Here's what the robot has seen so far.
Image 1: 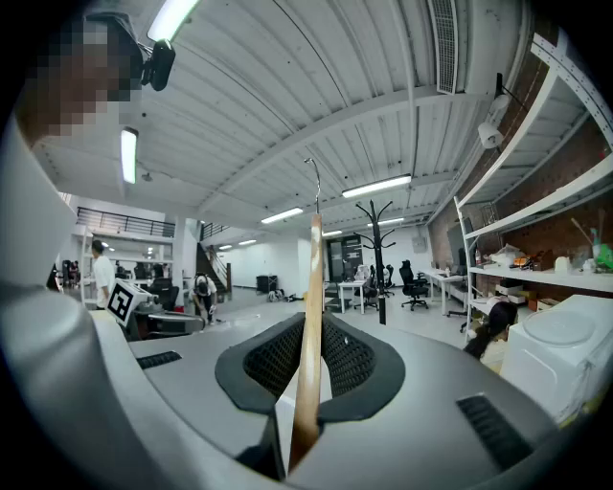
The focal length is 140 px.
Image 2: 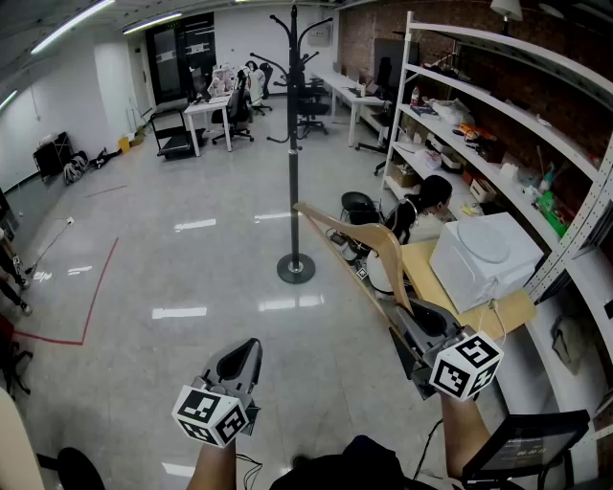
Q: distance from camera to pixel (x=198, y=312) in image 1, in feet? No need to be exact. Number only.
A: 9
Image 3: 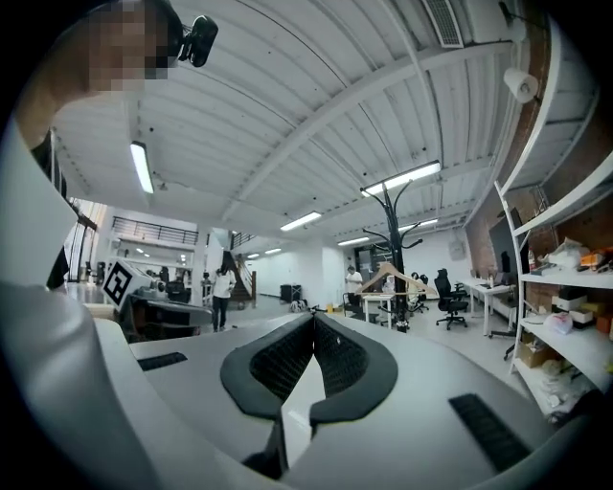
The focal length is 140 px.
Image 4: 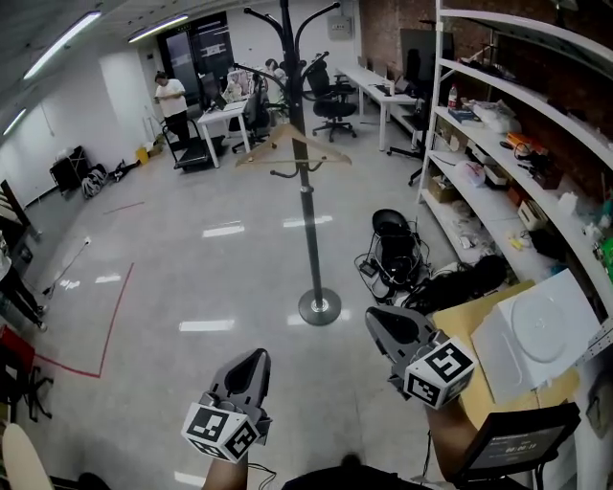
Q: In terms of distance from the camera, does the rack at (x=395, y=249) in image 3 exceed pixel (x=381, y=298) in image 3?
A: no
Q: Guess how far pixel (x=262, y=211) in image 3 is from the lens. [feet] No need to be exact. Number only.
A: 12
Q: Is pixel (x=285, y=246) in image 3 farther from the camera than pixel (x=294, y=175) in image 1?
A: yes
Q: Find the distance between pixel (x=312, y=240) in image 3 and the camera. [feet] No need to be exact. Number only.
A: 17
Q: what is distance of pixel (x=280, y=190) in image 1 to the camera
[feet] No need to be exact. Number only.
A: 10
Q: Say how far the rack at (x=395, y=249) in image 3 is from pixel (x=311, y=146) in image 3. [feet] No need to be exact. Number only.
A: 6
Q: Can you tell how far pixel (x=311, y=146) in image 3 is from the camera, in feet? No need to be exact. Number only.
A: 6
